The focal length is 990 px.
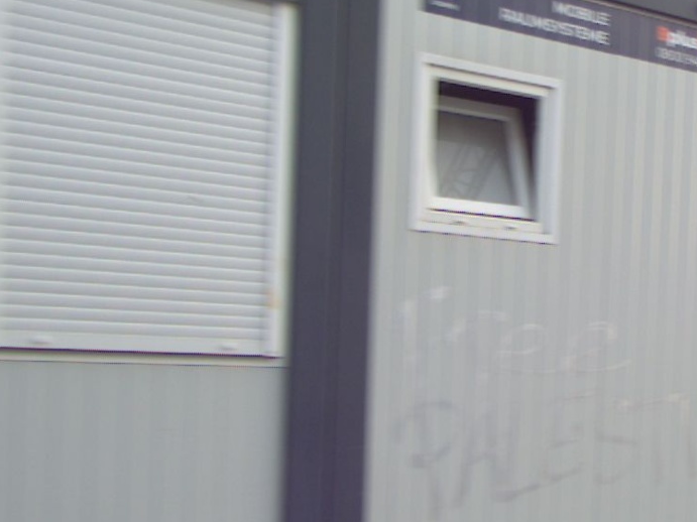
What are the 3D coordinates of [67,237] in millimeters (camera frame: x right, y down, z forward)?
(-864, -61, 3353)

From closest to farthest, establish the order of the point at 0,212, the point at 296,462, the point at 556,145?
1. the point at 0,212
2. the point at 296,462
3. the point at 556,145

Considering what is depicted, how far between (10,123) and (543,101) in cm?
195

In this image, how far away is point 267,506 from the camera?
140 inches

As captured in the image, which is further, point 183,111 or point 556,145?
point 556,145

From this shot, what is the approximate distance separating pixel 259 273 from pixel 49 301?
2.18ft

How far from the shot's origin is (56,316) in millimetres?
3316

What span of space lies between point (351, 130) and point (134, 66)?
0.75 meters

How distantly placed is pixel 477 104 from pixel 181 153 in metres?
1.32

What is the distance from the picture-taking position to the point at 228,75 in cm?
355

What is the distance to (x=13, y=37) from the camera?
3331 mm

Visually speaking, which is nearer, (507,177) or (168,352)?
(168,352)

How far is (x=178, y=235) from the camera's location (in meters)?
3.47

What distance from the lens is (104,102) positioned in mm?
3407

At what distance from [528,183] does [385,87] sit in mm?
697

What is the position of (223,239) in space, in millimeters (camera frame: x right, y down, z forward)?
(-406, -63, 3512)

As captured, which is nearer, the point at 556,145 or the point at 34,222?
the point at 34,222

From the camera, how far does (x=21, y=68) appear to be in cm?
333

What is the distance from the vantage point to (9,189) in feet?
10.8

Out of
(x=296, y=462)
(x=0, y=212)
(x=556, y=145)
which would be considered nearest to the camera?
(x=0, y=212)

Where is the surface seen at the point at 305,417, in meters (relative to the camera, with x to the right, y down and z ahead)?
(-0.15, 0.54, 3.56)

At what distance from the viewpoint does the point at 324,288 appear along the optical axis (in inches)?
144

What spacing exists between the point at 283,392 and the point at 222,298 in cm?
37
